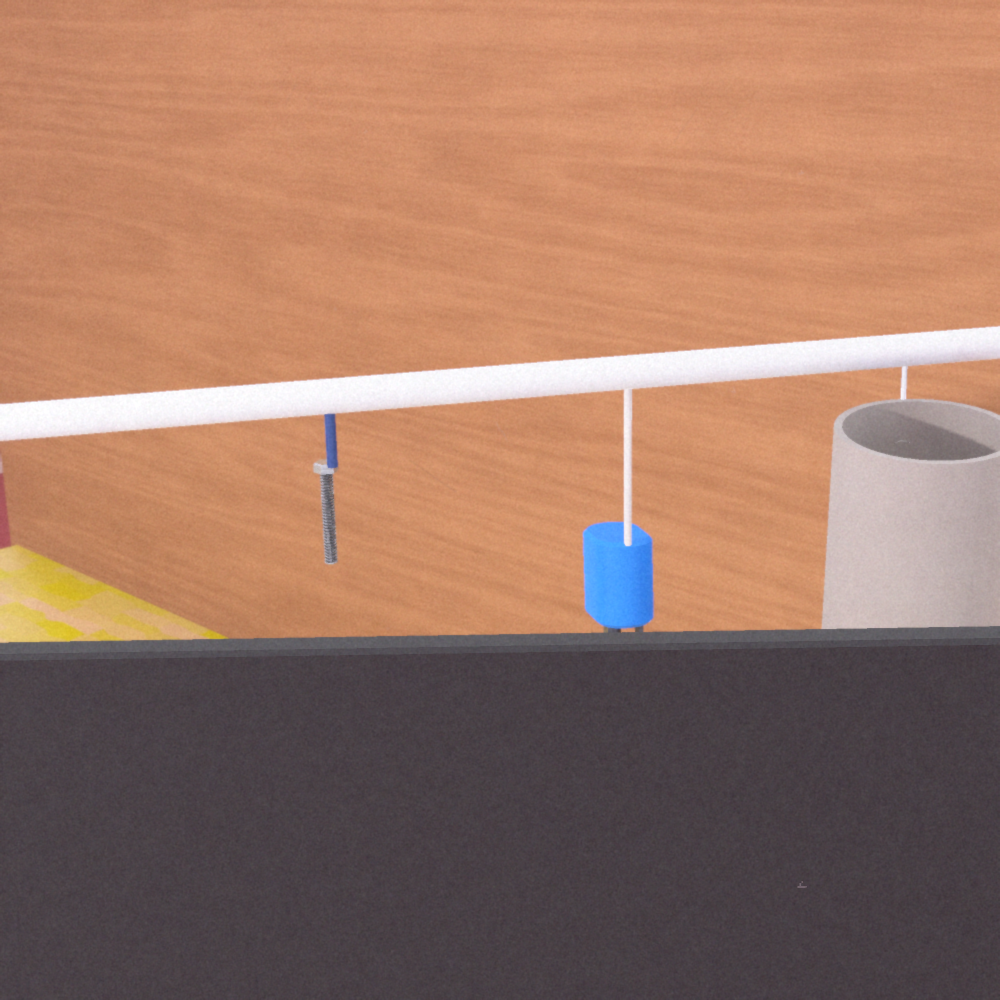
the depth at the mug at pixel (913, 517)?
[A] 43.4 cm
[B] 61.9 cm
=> B
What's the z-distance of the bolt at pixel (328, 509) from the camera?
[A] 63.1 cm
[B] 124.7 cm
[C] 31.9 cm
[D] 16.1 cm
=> A
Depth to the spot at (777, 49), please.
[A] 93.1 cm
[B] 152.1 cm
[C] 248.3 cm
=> A
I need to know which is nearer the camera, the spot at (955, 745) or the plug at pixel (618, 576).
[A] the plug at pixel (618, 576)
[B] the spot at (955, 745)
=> B
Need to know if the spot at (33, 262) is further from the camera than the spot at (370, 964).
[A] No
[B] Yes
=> B
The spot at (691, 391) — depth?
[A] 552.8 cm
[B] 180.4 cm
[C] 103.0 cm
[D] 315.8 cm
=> C
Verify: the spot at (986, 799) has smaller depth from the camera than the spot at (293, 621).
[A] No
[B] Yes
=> B
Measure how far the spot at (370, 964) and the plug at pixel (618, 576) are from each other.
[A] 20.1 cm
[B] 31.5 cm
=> B
